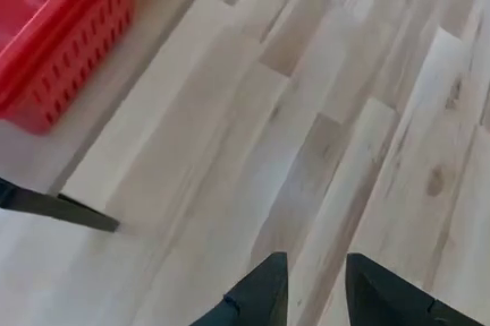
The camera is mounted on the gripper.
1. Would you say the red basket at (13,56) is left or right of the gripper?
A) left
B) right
A
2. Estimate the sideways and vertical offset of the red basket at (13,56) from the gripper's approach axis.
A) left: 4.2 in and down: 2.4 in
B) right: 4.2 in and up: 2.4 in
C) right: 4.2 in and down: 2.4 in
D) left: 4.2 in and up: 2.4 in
D
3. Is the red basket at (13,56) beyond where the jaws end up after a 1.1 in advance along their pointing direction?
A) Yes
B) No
A
